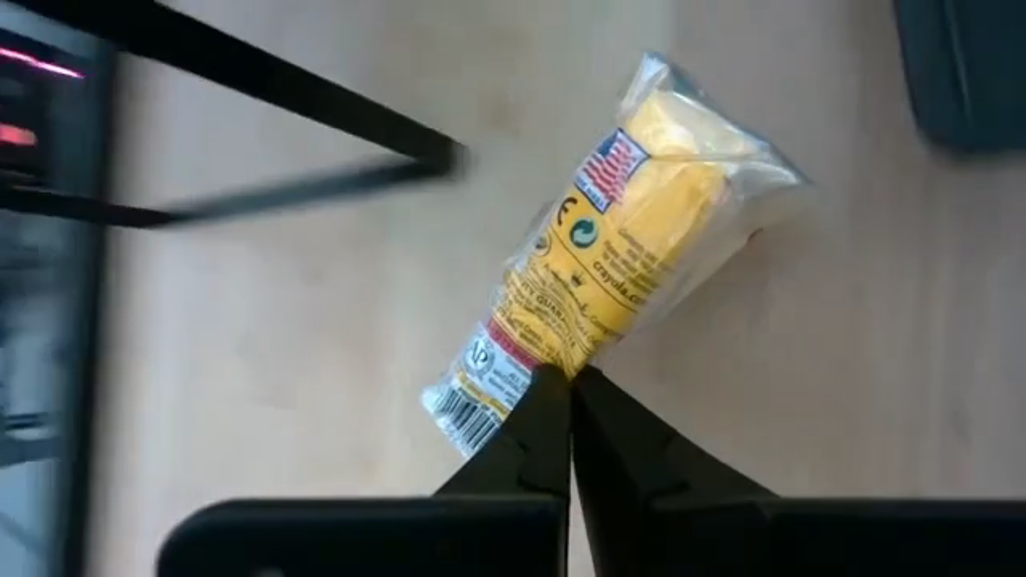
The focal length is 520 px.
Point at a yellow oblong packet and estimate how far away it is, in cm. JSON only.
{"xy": [650, 218], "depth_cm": 9.2}
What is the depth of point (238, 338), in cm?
22.7
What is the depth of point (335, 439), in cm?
19.3
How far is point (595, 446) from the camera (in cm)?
7.9
